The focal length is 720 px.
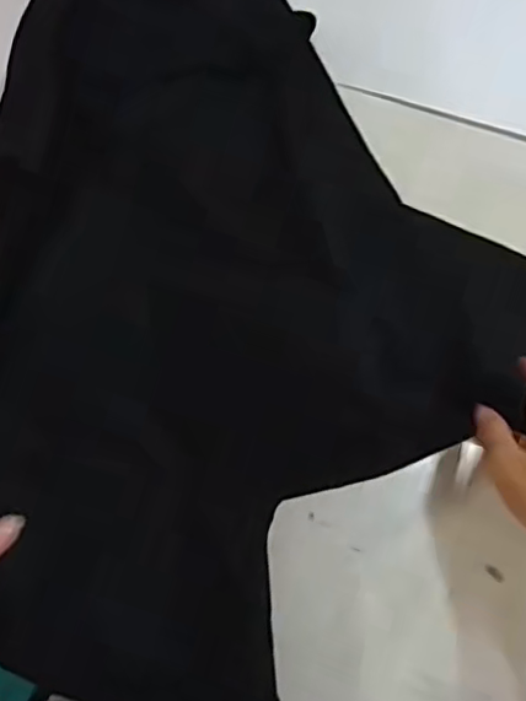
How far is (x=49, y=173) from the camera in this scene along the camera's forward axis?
513 millimetres

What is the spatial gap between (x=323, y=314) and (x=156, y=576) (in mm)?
201

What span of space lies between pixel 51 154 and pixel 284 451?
0.900 feet

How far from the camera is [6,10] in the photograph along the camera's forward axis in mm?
572

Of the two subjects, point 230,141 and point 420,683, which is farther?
point 230,141

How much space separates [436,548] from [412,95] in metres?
0.348

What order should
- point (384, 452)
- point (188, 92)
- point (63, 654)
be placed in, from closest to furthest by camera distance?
point (63, 654) < point (384, 452) < point (188, 92)

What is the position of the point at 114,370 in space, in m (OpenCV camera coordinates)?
(-0.100, 0.013, 0.473)

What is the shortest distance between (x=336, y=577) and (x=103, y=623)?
0.147m

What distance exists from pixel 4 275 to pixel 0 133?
0.380ft

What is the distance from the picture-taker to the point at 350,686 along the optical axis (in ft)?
1.438

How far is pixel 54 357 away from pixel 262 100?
0.821 ft

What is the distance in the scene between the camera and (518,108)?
574mm

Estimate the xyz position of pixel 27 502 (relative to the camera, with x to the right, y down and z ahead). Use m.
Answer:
(-0.148, 0.095, 0.439)

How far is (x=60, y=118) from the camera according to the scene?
52.0 cm

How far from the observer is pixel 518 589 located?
45.6 centimetres

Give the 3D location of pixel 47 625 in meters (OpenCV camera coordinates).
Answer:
(-0.133, 0.168, 0.431)

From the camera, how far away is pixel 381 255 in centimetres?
48.4

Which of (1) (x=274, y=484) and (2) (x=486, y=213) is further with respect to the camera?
(2) (x=486, y=213)

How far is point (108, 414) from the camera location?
465 millimetres

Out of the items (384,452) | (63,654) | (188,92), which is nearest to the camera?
(63,654)

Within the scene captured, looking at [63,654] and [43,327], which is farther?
[43,327]

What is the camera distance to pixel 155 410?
0.473 metres
